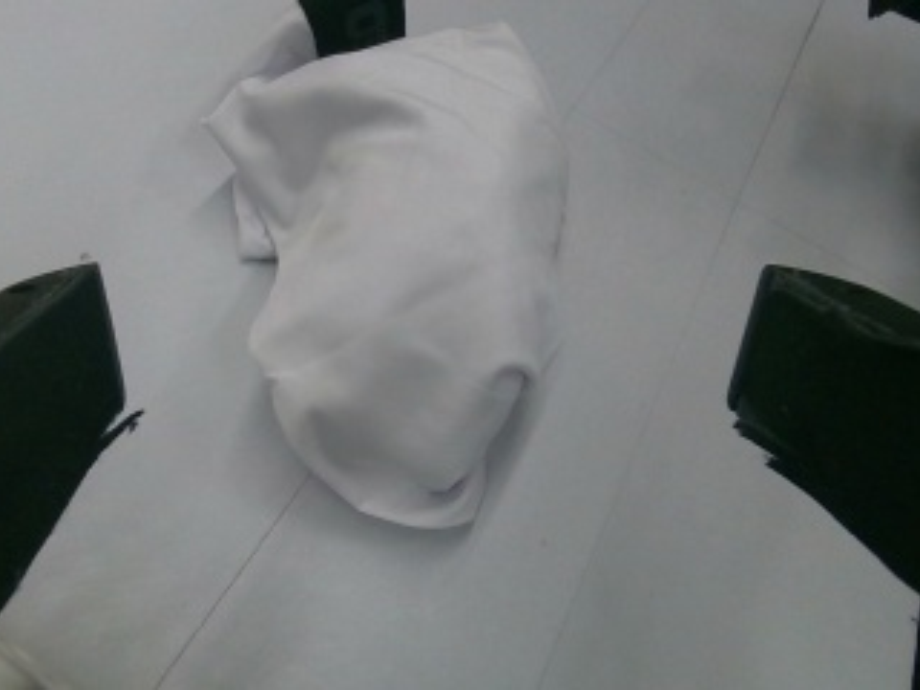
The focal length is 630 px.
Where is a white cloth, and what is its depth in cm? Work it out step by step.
Location: (392, 145)
Edge pixels: (386, 44), (386, 518)
Apparent span = 518 - 44 = 474 px
Actual span ≈ 15.2 cm
Depth = focal length × actual span / apparent span = 630 × 15.2 / 474 = 20.2 cm
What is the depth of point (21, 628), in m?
0.169
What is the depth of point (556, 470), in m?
0.218
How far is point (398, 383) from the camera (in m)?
0.168
